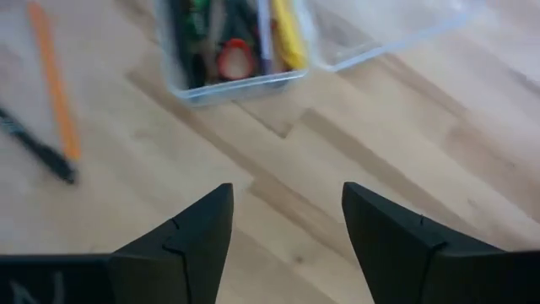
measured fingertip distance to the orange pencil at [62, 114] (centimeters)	25
